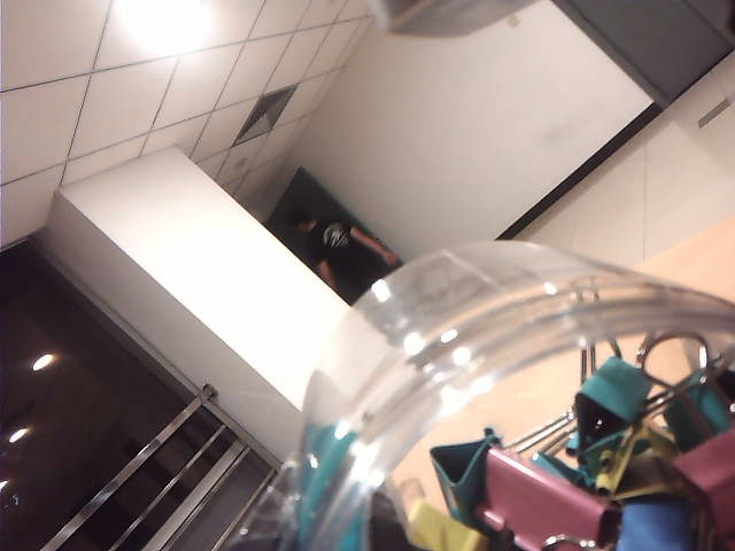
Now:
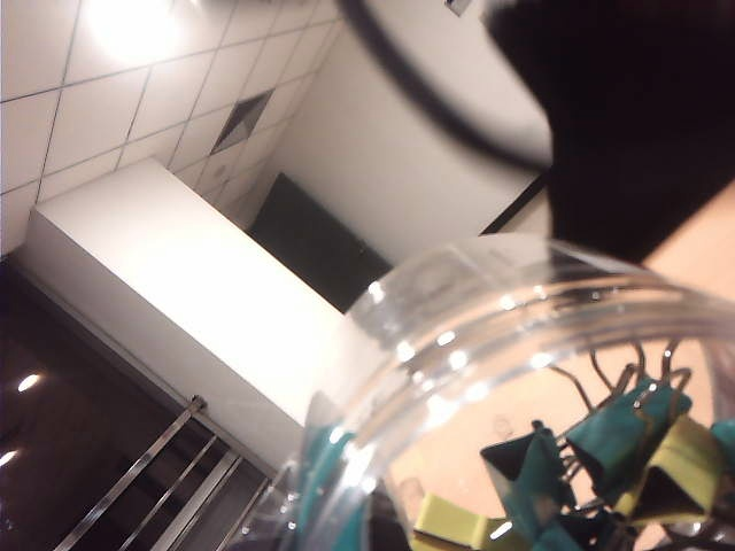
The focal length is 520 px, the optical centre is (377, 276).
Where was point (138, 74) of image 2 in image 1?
[166, 63]
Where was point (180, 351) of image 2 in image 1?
[194, 340]
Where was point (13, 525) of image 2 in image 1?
[20, 500]
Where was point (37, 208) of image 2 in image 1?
[60, 191]
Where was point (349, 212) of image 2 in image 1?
[366, 210]
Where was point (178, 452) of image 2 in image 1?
[187, 439]
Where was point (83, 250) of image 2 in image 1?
[103, 235]
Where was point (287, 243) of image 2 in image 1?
[303, 238]
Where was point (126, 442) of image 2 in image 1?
[136, 426]
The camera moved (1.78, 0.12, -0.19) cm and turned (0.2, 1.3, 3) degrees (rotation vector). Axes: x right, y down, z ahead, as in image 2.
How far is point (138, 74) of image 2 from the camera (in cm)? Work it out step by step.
In image 1: (166, 63)
Lens distortion: small
With the camera's turn undone = (166, 63) rotated by (-0.2, -1.3, -3) degrees = (141, 75)
Shift in x = 141 − 138 = 3 px, too small to triangulate
Estimated depth ≈ 228.9 cm
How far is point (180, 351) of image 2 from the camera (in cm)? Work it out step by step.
In image 1: (194, 340)
Lens distortion: small
With the camera's turn undone = (194, 340) rotated by (-0.2, -1.3, -3) degrees = (184, 352)
Shift in x = 184 − 180 = 4 px, too small to triangulate
Estimated depth ≈ 277.4 cm
